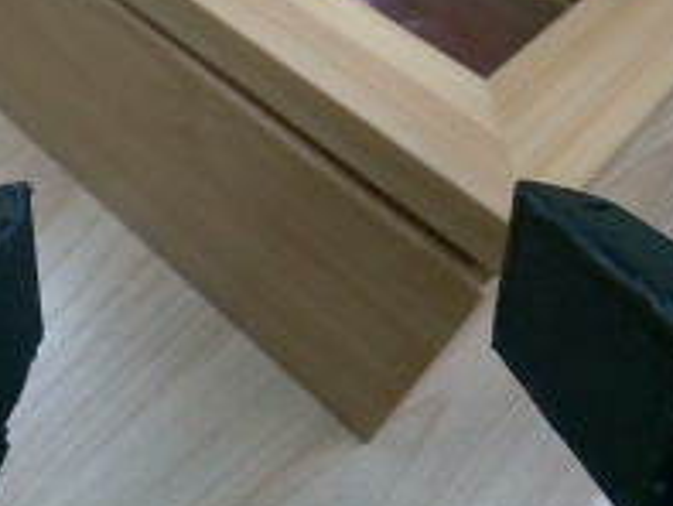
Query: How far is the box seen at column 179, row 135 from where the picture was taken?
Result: 15.9 centimeters.
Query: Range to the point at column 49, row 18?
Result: 16.7 centimeters.
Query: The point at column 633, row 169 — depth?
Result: 26.2 centimeters.
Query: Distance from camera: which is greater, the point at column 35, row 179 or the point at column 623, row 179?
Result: The point at column 623, row 179.
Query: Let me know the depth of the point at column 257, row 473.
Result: 17.6 centimeters.
